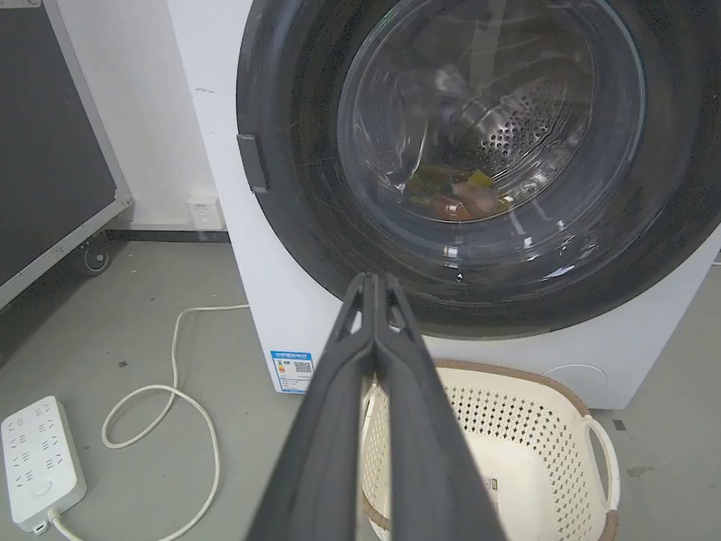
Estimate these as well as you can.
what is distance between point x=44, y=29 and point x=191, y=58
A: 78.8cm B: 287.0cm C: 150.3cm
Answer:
A
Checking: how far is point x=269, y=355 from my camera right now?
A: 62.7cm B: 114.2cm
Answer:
A
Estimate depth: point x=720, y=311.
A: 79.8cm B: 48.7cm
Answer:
A
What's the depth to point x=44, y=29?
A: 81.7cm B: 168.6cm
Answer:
A
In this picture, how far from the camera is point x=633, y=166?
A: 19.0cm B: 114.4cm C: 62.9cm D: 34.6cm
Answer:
D
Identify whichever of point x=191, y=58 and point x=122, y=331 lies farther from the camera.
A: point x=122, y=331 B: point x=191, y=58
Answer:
A
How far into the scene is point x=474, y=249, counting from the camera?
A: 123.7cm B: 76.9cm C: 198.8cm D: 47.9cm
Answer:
D
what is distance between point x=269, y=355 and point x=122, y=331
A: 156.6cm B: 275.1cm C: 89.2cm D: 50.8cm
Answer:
D
